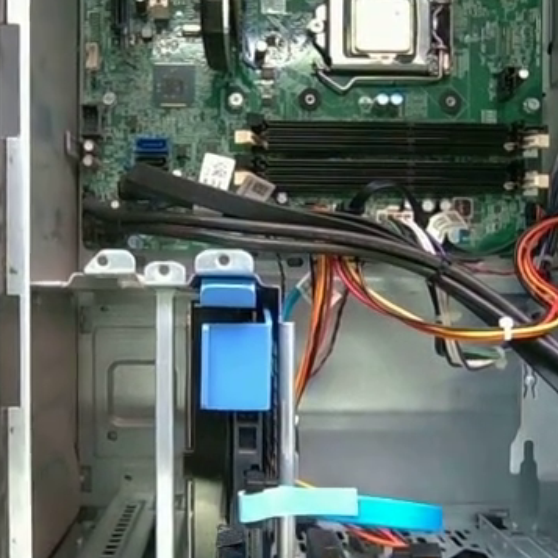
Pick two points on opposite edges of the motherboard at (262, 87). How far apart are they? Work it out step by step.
True span ~ 24.3 cm
Edges: (84, 86), (542, 90)
Span in pixels = sqrt((542 - 84)**2 + (90 - 86)**2) = 458 px
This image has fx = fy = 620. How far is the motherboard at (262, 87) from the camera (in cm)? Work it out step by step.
Distance from the camera = focal length * true span / span in pixels = 620 * 24.3 / 458 = 32.9 cm
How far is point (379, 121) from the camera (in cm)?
32.6
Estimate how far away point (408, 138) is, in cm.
32.1
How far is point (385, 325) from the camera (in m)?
0.345
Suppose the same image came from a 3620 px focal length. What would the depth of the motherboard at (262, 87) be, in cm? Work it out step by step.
Distance from the camera = focal length * true span / span in pixels = 3620 * 24.3 / 458 = 192.1 cm
